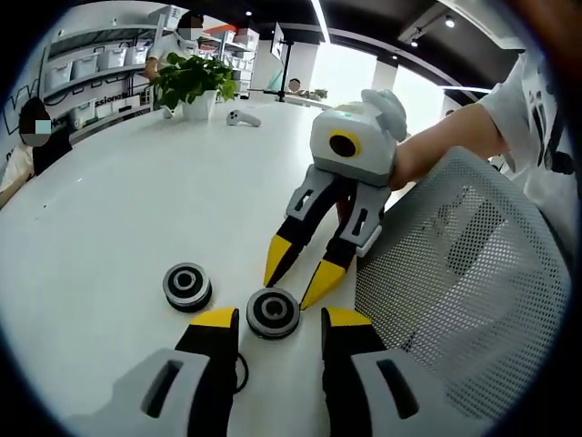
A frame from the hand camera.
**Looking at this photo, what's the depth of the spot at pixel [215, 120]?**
approx. 65.1cm

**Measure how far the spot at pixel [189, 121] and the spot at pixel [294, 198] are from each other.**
approx. 70.2cm

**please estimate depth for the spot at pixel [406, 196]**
approx. 21.0cm

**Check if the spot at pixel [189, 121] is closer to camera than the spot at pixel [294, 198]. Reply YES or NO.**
NO

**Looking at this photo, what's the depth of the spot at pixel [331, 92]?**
approx. 412.6cm

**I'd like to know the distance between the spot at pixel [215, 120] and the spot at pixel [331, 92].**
approx. 479.1cm

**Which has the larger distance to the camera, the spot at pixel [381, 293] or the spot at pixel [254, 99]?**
the spot at pixel [254, 99]

